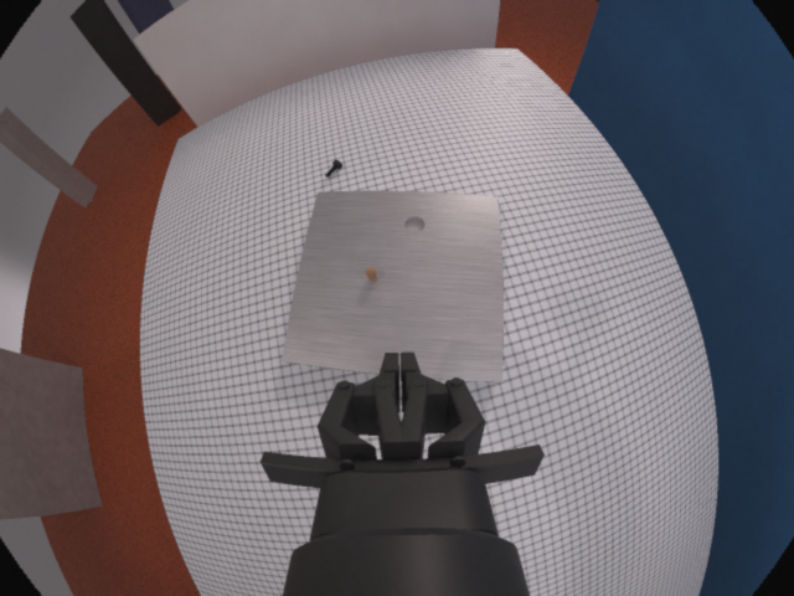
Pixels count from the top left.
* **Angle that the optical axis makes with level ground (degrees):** 72
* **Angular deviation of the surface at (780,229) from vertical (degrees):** 0
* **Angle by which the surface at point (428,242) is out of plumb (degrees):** 90
